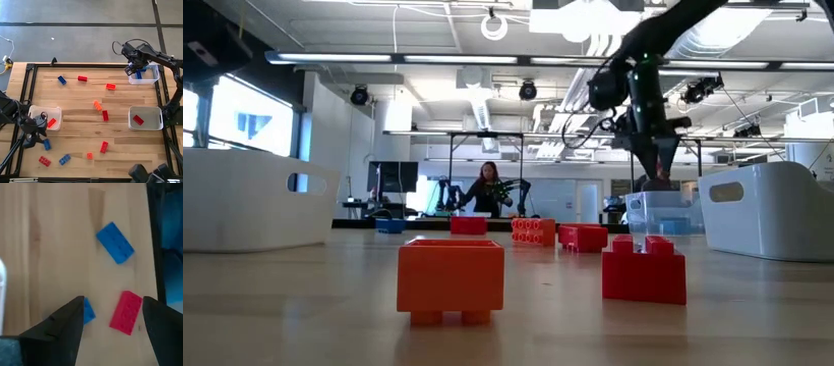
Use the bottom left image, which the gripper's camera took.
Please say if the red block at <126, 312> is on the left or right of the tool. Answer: right
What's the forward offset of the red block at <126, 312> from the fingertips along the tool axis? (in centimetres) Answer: roughly 13.5 centimetres
